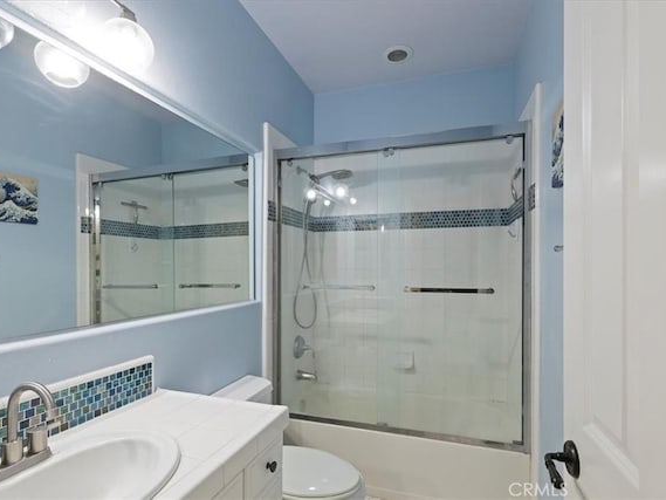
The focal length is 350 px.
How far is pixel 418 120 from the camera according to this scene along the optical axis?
98.5 inches

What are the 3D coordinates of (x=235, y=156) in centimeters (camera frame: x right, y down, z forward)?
(-53, -52, 193)

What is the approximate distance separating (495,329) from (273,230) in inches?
58.0

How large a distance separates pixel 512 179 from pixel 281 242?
56.2 inches

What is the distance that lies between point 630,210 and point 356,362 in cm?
210

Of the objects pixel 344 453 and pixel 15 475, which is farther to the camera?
pixel 344 453

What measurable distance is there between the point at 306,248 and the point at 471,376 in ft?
4.49

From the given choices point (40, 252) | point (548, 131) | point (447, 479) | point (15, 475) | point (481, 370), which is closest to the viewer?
point (15, 475)

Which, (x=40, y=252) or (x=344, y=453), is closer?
(x=40, y=252)

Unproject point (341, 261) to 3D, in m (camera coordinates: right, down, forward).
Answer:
(0.06, 0.08, 2.46)

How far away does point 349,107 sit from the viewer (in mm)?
2664

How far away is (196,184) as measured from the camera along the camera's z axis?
5.73 ft

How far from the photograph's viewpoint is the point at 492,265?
2.14 m

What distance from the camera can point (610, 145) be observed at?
58 cm

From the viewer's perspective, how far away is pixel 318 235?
8.19 feet

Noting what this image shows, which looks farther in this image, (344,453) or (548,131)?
(344,453)

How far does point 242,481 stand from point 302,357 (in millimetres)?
1520

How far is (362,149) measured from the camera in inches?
85.9

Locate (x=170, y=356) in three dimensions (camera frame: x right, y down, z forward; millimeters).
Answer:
(-606, 398, 1310)

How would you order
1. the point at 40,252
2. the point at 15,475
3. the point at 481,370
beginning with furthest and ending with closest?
the point at 481,370, the point at 40,252, the point at 15,475

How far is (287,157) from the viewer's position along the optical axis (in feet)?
7.23

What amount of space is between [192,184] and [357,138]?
137 cm

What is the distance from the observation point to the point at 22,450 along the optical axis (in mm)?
751
